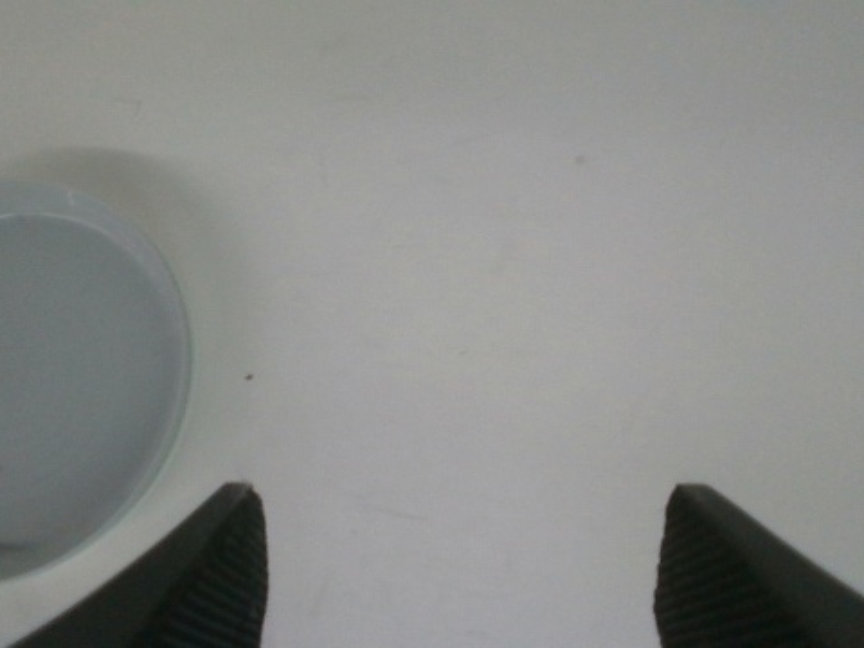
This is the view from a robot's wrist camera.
Tell me the along-axis distance from the gripper's tips to the light grey bowl located at (17, 342). -> around 26.9 cm
Left/right offset of the light grey bowl located at (17, 342) with respect to the end effector? -> left 20.3 cm
